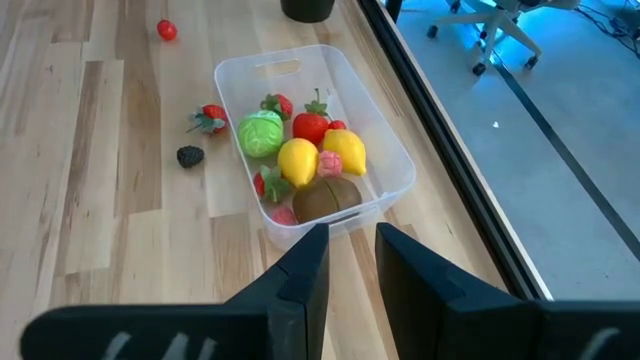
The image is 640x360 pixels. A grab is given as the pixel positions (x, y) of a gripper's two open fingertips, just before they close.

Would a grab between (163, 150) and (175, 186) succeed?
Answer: No

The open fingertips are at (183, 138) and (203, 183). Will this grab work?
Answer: Yes

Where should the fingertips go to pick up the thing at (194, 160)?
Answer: [[180, 142], [202, 179]]

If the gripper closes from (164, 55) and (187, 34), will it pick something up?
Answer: No

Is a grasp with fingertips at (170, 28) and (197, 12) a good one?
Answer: No

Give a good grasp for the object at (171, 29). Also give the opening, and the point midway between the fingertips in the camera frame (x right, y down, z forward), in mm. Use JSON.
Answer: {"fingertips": [[150, 42], [180, 26]], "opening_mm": 50, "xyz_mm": [-218, -202, 441]}

